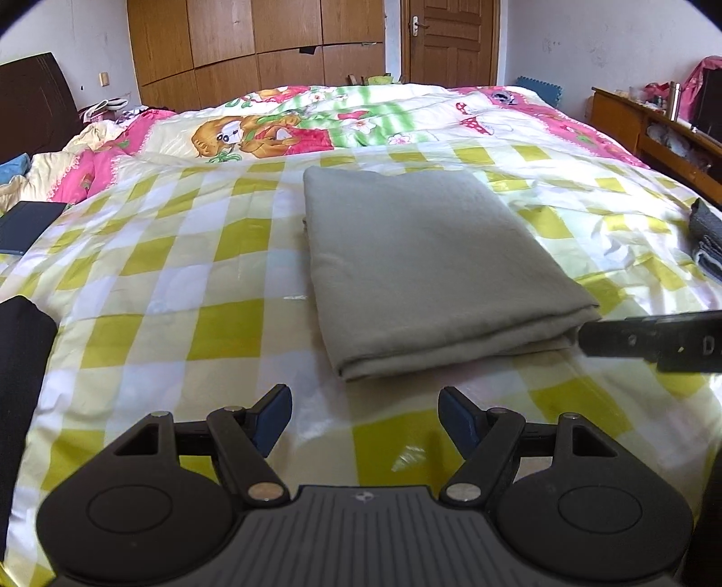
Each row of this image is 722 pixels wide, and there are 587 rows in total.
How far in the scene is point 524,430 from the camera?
89 mm

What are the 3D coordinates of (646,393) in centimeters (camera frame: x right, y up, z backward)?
(19.4, -5.4, -16.5)

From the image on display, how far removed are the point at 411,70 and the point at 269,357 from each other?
2.922 m

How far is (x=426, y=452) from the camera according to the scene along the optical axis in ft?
0.535

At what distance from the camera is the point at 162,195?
0.407m

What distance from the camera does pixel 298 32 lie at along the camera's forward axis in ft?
4.962

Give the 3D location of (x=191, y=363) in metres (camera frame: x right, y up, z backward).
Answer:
(-0.119, -0.034, -0.209)

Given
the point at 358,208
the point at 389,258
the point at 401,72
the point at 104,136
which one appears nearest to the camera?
the point at 389,258

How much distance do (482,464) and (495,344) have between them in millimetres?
135

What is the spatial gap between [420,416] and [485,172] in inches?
14.69

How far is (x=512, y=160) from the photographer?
1.555 feet

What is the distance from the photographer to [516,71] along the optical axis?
2.126m

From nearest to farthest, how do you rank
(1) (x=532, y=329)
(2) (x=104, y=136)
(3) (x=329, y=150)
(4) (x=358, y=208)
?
(1) (x=532, y=329), (4) (x=358, y=208), (3) (x=329, y=150), (2) (x=104, y=136)

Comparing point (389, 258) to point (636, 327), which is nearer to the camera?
point (636, 327)

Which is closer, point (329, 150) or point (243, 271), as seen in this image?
point (243, 271)

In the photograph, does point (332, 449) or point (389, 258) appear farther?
point (389, 258)

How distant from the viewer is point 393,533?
4.9cm

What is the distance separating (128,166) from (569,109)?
100.82 inches

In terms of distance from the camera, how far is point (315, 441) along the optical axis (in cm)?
17.1

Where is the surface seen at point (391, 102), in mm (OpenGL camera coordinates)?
(75, 580, -788)

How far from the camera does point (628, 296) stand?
0.244 m

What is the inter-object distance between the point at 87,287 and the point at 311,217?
0.842ft

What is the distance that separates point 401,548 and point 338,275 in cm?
18.2
